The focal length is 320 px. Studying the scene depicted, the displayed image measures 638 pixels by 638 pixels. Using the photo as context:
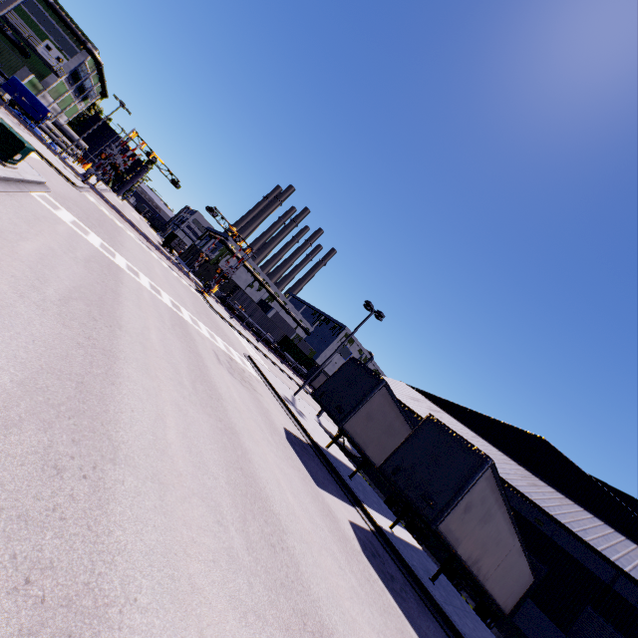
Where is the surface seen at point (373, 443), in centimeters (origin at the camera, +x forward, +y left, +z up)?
(1500, -255, -584)

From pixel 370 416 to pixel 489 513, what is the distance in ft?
17.9

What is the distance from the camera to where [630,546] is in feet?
53.5

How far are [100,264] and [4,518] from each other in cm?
1161

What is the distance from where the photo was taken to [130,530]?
351 cm

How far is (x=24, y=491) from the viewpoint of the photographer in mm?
2947

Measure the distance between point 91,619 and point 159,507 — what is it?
162 centimetres

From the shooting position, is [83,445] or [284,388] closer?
[83,445]

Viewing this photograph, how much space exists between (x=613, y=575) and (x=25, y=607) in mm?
26045

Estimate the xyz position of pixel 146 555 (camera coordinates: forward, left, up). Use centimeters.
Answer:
(341, 185, -253)

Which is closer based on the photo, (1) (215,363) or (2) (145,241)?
(1) (215,363)

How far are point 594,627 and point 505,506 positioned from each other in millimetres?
12288

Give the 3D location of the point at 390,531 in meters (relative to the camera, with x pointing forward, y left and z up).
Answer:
(12.73, -2.85, -8.50)

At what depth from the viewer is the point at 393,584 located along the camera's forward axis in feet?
29.0

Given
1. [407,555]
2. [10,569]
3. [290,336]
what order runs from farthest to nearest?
[290,336] → [407,555] → [10,569]

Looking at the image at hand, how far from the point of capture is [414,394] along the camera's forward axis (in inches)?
1134

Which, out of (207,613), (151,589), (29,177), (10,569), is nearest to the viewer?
(10,569)

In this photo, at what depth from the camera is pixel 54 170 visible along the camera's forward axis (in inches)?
960

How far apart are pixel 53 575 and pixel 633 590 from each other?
2595 centimetres

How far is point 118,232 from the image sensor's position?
24438 mm

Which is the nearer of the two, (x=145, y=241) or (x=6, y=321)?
(x=6, y=321)

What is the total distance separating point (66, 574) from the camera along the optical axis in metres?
2.67

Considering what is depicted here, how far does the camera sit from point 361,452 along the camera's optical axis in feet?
48.4
